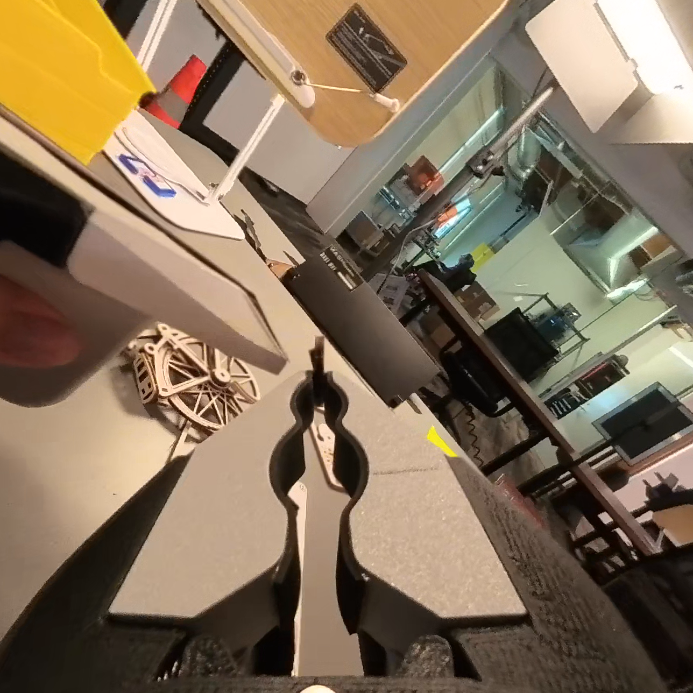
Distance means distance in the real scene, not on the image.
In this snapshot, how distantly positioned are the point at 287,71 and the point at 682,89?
517mm

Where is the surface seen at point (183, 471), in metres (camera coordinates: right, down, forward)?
(-0.035, 0.027, 0.087)

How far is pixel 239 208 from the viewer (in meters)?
0.645

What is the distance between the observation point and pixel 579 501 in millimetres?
2177

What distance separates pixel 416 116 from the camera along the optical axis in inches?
202.24

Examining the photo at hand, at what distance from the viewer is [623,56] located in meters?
0.683

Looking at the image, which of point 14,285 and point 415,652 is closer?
point 415,652

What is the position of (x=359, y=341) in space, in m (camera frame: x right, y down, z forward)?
(0.016, -0.001, 0.637)

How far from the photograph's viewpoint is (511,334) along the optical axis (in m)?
3.228

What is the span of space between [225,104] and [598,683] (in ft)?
13.770

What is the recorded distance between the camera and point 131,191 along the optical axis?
41.0 centimetres

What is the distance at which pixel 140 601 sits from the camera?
0.059 m

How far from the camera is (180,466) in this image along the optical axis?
8.8 cm

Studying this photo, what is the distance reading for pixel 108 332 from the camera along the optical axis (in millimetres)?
107

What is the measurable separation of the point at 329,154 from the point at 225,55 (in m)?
3.616

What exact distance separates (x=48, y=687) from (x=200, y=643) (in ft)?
0.063

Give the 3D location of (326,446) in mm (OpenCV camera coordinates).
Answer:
(-17, 83, 342)

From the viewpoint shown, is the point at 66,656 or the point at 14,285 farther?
the point at 14,285

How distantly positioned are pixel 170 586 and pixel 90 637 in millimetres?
12

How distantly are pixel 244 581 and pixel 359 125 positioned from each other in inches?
17.89
